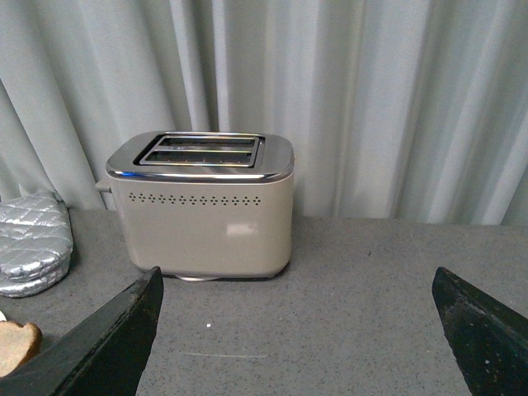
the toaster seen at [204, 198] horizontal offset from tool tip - left: 8.4 cm
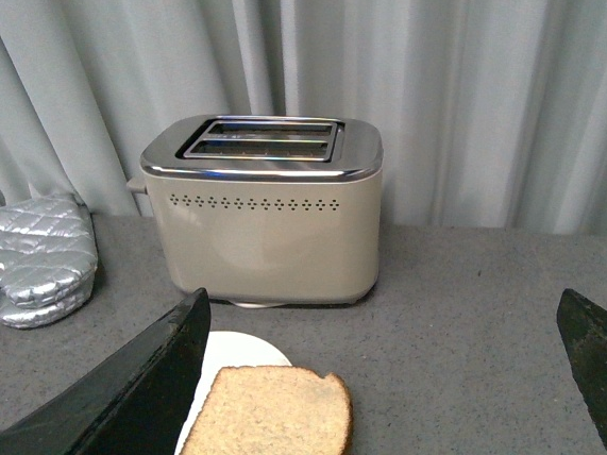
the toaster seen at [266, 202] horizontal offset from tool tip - left: 8.1 cm
